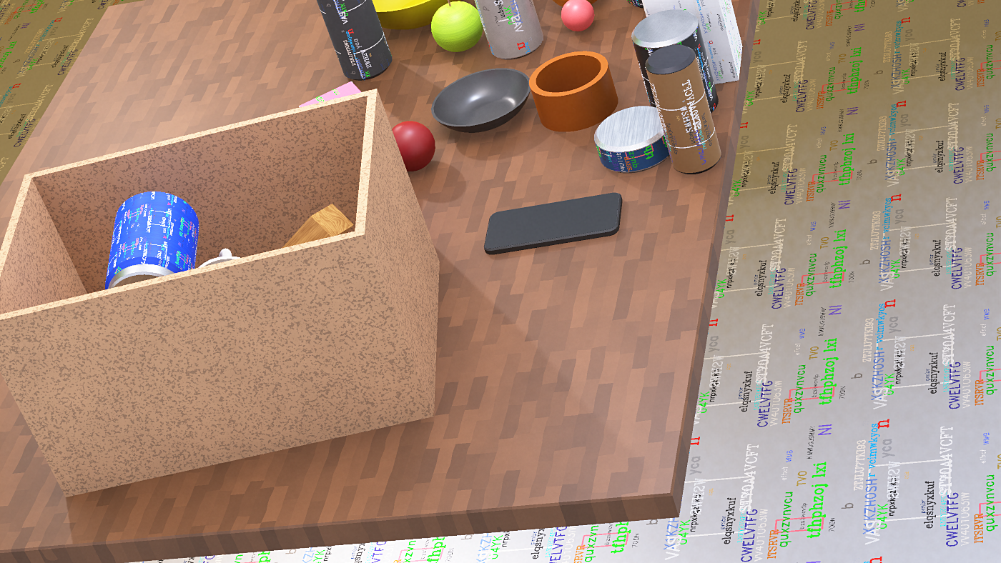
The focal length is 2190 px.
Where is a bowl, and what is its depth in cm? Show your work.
Pixel: (482, 100)
Edges: (435, 118), (528, 83)
Size in the image = sqrt((528 - 435)^2 + (118 - 83)^2) = 99 px
Actual size: about 11.5 cm
Depth = focal length * actual size / size in the image = 2190 * 11.5 / 99 = 254.4 cm
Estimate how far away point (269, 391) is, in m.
2.089
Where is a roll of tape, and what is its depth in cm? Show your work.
Pixel: (573, 91)
Edges: (535, 103), (612, 79)
Size in the image = sqrt((612 - 535)^2 + (103 - 79)^2) = 81 px
Actual size: about 9.0 cm
Depth = focal length * actual size / size in the image = 2190 * 9.0 / 81 = 243.3 cm
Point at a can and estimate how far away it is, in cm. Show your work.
Pixel: (631, 140)
Edges: (597, 150), (663, 131)
Size in the image = sqrt((663 - 597)^2 + (150 - 131)^2) = 69 px
Actual size: about 7.3 cm
Depth = focal length * actual size / size in the image = 2190 * 7.3 / 69 = 231.7 cm
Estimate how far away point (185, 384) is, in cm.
208.5
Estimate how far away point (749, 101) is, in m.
3.931
